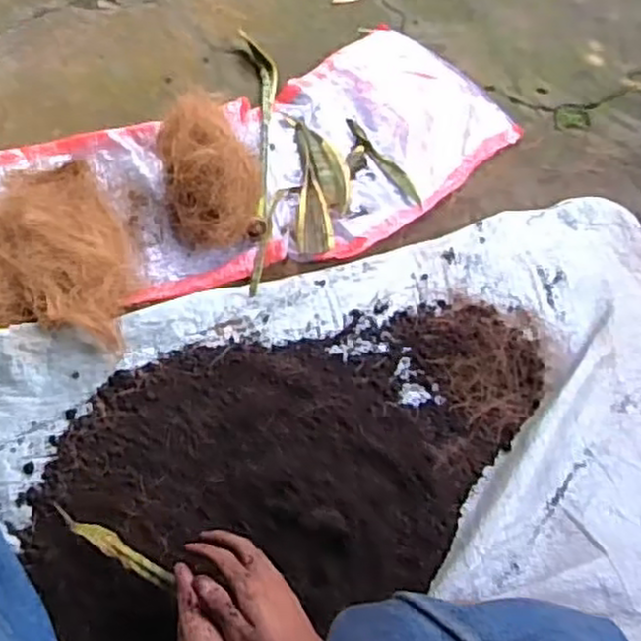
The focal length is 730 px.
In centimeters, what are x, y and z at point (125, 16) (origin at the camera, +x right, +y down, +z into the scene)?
(-32.3, -50.1, 120.4)

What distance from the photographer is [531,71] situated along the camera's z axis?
120.8 centimetres

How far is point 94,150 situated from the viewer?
1.01m

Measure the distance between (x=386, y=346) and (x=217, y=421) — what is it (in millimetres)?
223

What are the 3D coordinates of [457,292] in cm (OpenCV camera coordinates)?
(16.7, -3.3, 91.4)

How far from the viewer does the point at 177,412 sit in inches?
30.41

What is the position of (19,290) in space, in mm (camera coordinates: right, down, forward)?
(-337, -33, 796)

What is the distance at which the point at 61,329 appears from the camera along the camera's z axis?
801mm

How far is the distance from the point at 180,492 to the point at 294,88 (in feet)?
2.13

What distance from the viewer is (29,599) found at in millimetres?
661

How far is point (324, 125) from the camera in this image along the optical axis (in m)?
1.07

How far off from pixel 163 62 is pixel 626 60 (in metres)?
0.74

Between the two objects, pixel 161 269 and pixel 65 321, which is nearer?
pixel 65 321

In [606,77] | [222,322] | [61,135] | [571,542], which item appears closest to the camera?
[571,542]

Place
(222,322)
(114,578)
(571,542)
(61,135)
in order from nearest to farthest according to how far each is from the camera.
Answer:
(114,578), (571,542), (222,322), (61,135)

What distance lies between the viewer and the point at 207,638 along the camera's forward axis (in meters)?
0.56

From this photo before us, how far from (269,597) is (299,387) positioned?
0.26 metres

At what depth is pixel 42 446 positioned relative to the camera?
0.76m

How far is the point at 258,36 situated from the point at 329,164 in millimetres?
299

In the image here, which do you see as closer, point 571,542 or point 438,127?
point 571,542

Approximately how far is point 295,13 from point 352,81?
205 millimetres

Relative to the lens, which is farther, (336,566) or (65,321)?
(65,321)

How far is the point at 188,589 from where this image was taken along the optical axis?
594 mm
